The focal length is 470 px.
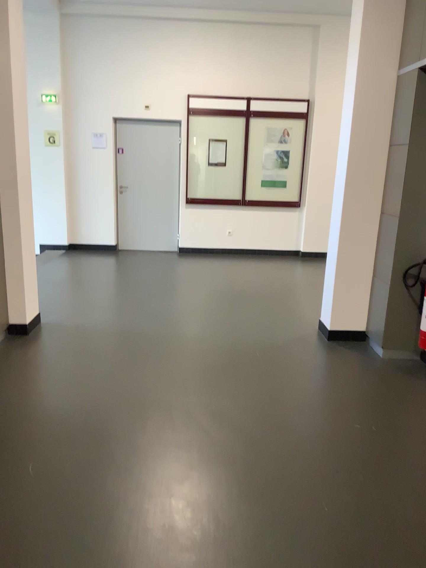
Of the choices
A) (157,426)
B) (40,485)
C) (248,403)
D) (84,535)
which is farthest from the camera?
(248,403)

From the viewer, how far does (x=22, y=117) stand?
3.57 metres

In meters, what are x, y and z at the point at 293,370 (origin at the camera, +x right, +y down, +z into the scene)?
(0.57, 0.63, 3.39)

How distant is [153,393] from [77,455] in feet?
2.41

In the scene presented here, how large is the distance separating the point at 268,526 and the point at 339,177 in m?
2.69

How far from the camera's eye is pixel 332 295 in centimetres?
397

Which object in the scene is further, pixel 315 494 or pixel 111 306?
pixel 111 306

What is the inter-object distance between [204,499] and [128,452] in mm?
495

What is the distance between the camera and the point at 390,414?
9.29 feet

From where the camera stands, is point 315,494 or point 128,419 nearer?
point 315,494

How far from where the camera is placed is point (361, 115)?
356 cm

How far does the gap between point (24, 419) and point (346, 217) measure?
272 centimetres

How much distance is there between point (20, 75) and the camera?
11.5ft

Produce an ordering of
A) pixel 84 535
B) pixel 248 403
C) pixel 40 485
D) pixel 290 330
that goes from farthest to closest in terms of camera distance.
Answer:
pixel 290 330 > pixel 248 403 > pixel 40 485 > pixel 84 535

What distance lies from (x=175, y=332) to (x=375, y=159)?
213cm

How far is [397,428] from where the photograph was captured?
2.68 metres

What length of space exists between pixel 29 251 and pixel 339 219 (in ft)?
8.21

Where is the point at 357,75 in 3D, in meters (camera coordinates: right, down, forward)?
(1.06, -1.53, 3.49)

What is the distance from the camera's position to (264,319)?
4.43 metres

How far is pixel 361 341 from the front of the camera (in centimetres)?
396

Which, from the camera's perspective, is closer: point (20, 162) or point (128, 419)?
point (128, 419)

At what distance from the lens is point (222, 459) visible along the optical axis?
2.34 m

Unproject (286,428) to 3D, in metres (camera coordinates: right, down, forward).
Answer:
(0.40, 0.81, 2.64)
